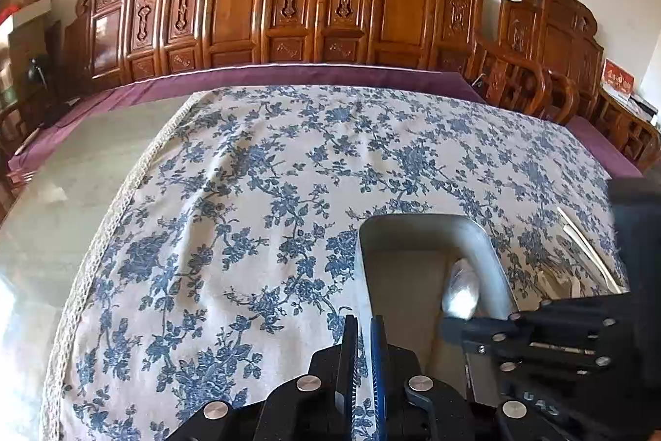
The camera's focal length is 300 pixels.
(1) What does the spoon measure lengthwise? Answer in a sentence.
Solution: It comes to about 3.7 cm.
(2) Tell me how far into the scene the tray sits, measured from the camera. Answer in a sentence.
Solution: I'd say 27.3 cm.
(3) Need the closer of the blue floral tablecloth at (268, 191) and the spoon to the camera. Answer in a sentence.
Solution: That would be the spoon.
